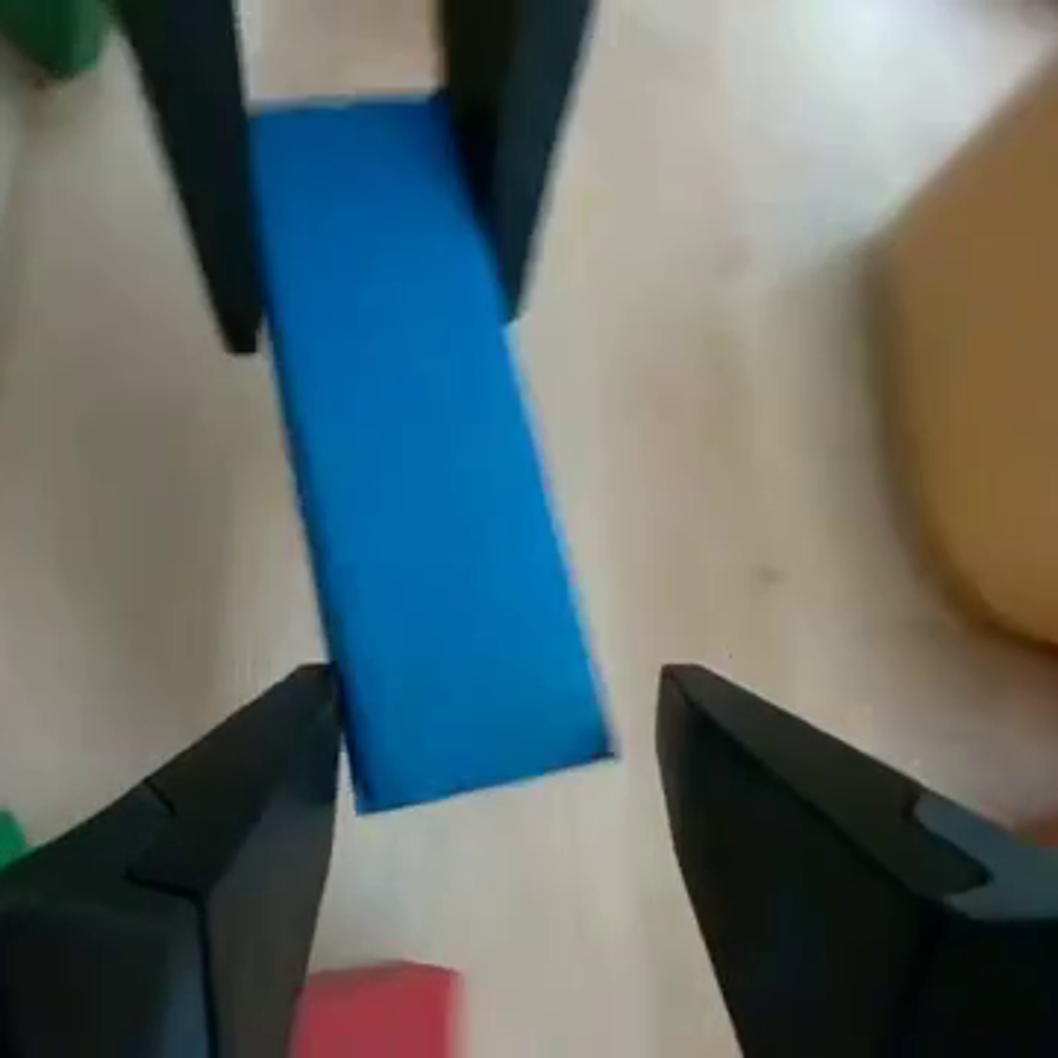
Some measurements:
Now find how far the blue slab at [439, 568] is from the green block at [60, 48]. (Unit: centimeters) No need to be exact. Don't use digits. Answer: seventeen centimetres
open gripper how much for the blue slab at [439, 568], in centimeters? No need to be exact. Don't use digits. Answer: three centimetres
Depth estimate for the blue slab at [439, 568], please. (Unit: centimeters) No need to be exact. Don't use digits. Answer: eleven centimetres
